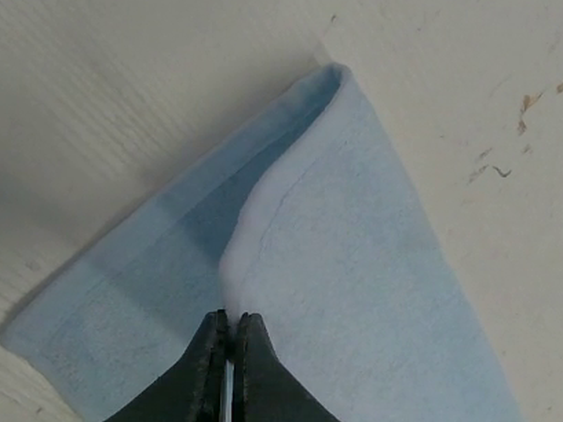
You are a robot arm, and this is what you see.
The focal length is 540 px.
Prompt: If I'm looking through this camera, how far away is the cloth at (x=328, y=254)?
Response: Approx. 10 in

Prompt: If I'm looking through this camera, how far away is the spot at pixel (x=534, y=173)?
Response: Approx. 13 in

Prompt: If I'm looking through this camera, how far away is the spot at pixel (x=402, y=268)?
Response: Approx. 11 in

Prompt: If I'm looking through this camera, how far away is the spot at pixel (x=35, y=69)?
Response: Approx. 7 in

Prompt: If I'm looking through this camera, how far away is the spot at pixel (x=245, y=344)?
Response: Approx. 5 in

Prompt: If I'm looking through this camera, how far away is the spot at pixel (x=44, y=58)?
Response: Approx. 7 in

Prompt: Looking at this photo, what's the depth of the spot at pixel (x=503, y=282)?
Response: Approx. 13 in

